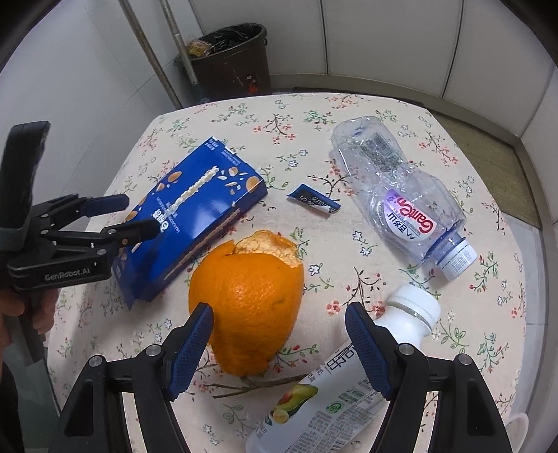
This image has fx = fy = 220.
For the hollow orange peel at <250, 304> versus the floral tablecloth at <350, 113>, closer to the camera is the hollow orange peel.
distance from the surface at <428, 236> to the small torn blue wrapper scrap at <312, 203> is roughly 10 centimeters
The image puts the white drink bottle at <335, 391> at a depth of 10 centimeters.
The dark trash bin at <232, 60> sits 42 centimeters from the camera.
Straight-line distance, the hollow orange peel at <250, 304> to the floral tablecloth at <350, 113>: 24 centimeters.
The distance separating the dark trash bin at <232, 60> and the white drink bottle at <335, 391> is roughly 61 centimeters.
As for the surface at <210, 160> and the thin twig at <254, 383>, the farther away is the surface at <210, 160>.
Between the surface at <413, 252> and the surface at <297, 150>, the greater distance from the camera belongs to the surface at <297, 150>.
